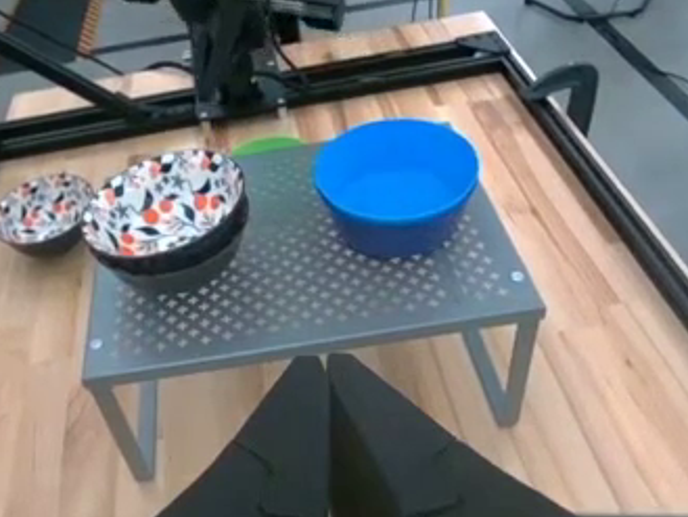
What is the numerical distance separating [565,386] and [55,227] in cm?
54.8

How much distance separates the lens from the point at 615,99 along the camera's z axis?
2.399 meters

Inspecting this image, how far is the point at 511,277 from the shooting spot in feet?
1.626

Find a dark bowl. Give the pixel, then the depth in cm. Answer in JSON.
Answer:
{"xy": [166, 254], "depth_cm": 43.1}

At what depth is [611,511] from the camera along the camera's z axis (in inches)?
20.87

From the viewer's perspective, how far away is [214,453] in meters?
0.571

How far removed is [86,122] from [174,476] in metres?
0.569

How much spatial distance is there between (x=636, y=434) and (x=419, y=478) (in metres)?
0.567

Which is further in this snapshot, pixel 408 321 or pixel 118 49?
pixel 118 49

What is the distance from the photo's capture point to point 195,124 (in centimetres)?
91.9

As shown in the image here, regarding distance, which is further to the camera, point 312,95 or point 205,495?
point 312,95

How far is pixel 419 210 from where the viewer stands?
521 mm

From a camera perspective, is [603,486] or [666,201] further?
[666,201]

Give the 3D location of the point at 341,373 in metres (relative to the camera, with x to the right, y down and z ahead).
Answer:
(-0.001, 0.016, 0.097)

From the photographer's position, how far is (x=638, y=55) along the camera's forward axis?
258.5cm

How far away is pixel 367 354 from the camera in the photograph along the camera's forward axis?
0.643 meters

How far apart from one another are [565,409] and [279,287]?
27.3 cm

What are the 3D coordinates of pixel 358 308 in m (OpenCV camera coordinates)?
(0.008, 0.035, 0.481)
